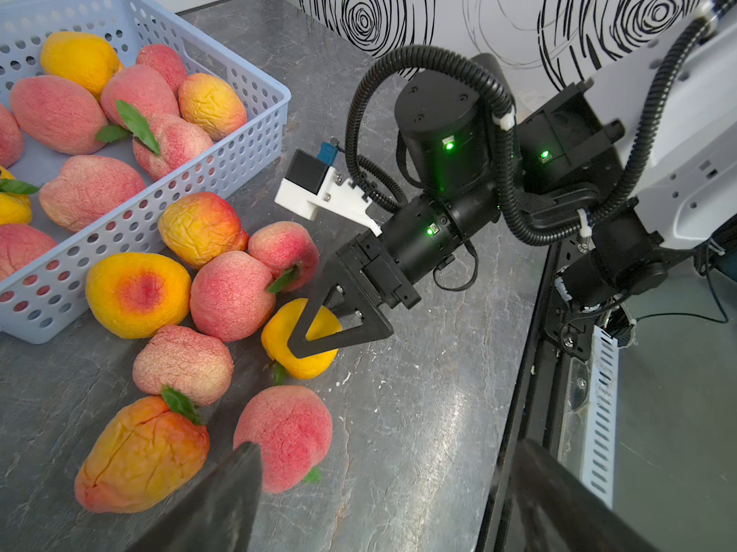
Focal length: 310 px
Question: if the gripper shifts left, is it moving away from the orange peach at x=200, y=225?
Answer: Nope

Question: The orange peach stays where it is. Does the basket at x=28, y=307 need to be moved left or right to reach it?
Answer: Right

